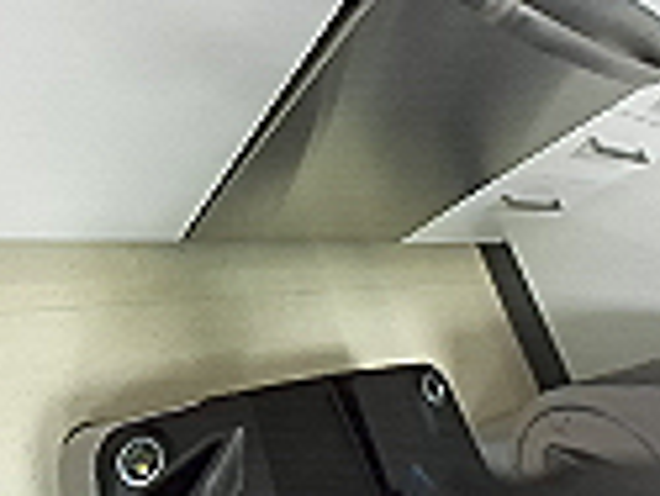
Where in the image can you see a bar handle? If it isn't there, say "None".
column 562, row 34
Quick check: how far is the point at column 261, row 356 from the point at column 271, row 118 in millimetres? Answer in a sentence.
The actual distance between the point at column 261, row 356 and the point at column 271, row 118 is close to 565mm.
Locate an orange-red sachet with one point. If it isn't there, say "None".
None
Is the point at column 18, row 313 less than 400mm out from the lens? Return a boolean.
false
